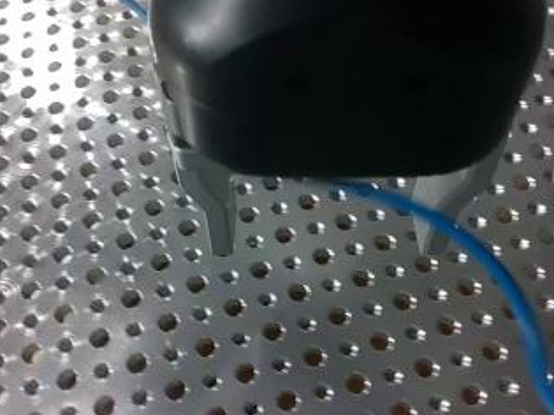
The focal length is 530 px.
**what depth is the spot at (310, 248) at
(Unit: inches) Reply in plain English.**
The spot at (310, 248) sits 9 in from the camera.

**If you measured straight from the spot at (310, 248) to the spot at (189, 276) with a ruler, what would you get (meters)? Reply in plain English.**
The distance of the spot at (310, 248) from the spot at (189, 276) is about 0.05 m.

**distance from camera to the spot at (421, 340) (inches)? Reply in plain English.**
Along the camera's viewing axis, the spot at (421, 340) is 8 in out.

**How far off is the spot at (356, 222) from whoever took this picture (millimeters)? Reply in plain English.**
Looking through the camera, the spot at (356, 222) is about 241 mm away.

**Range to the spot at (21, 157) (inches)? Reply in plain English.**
Measured from the camera, the spot at (21, 157) is 10 in away.

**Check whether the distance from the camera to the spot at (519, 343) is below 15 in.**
Yes.

